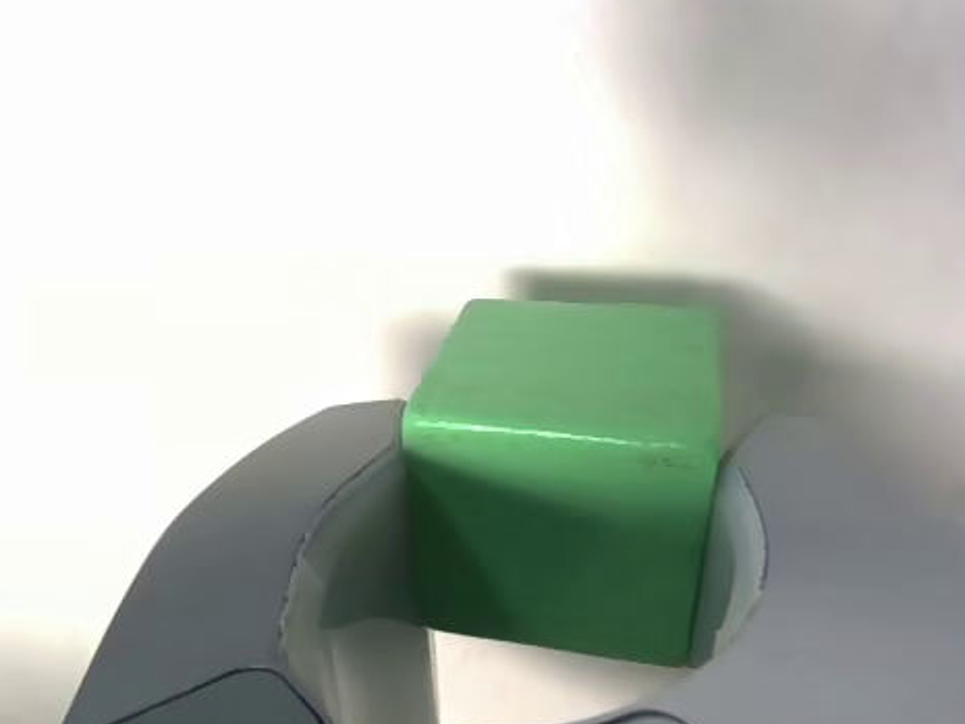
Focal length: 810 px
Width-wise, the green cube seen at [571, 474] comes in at 3.8 cm.
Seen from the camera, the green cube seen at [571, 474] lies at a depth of 9.9 cm.
